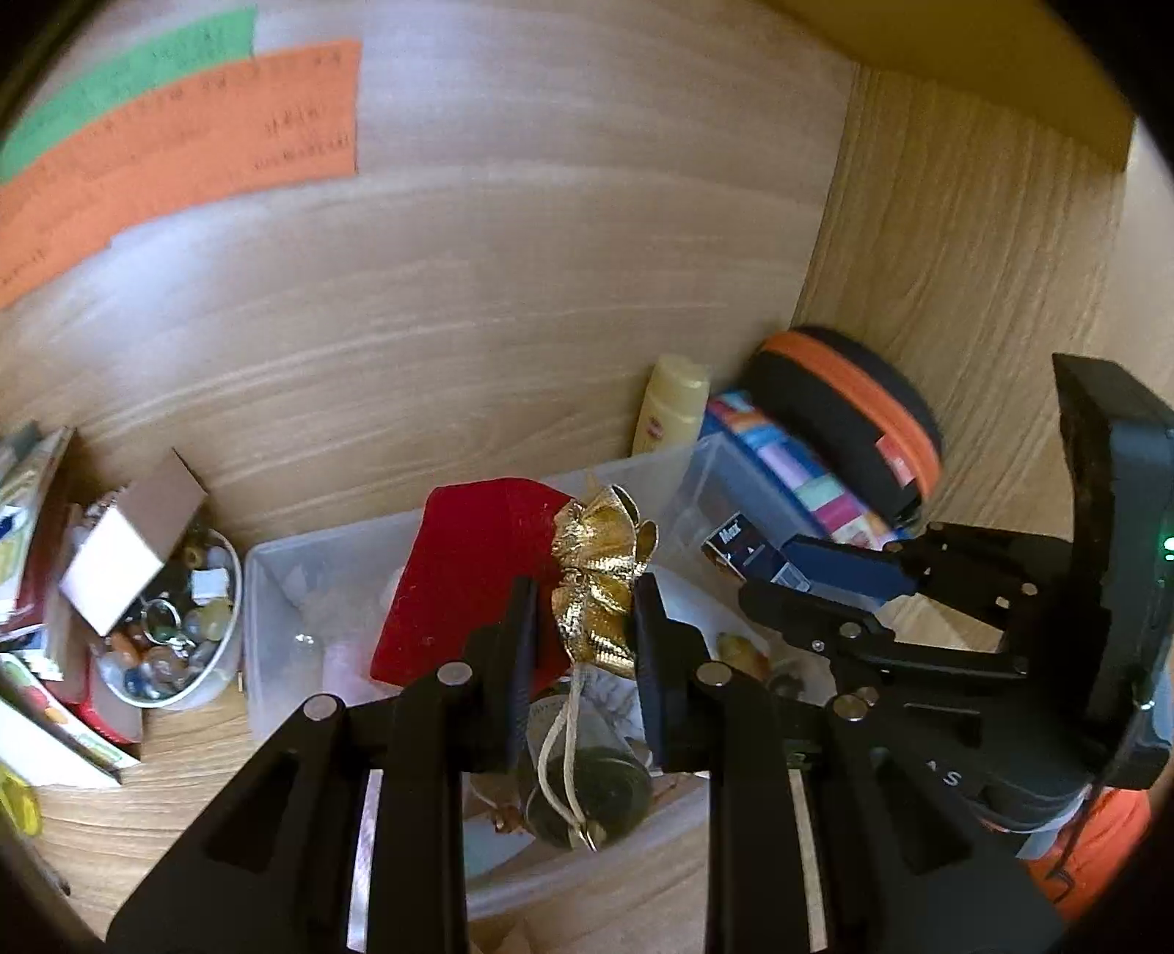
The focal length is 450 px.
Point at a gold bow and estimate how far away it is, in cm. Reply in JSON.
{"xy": [601, 548], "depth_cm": 12.1}
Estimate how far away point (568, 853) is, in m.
0.14
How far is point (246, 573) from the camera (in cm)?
14.8
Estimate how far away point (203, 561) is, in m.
0.16
